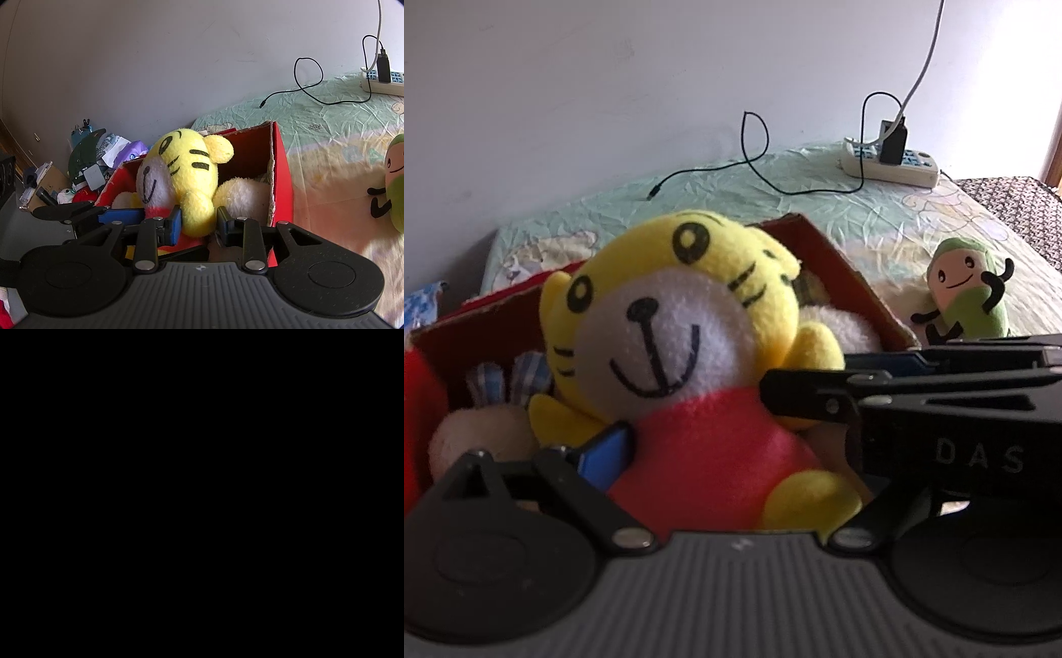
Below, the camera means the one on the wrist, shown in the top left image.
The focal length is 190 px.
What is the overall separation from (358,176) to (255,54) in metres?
0.440

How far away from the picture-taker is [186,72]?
1.894 ft

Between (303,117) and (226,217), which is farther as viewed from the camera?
(303,117)

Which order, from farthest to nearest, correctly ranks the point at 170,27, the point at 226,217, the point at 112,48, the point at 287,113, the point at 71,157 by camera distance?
the point at 71,157 → the point at 112,48 → the point at 170,27 → the point at 287,113 → the point at 226,217

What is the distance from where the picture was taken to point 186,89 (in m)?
0.623

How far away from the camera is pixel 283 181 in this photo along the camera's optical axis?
0.572 feet

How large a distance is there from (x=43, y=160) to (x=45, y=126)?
709 mm

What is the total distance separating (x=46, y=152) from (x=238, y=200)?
188.2cm

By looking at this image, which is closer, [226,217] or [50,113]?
[226,217]

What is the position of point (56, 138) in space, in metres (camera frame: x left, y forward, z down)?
(1.074, 1.075, -0.193)

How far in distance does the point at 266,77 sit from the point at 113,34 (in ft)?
1.839

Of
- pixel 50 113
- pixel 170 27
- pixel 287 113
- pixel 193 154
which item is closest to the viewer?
pixel 193 154

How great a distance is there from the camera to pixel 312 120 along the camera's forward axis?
36.1 cm

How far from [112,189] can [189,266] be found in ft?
1.011

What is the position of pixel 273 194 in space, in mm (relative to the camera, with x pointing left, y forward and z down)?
(-54, 135, 23)

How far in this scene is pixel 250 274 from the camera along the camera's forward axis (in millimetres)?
52

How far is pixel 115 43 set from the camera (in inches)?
21.19

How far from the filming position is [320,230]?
19.9 cm

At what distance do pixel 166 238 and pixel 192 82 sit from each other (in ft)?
1.946

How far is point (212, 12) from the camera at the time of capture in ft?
1.356

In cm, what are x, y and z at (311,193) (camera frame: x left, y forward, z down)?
(-16.5, 24.7, 4.5)

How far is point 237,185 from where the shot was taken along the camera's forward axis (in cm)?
16.1

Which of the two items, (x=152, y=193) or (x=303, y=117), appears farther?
(x=303, y=117)
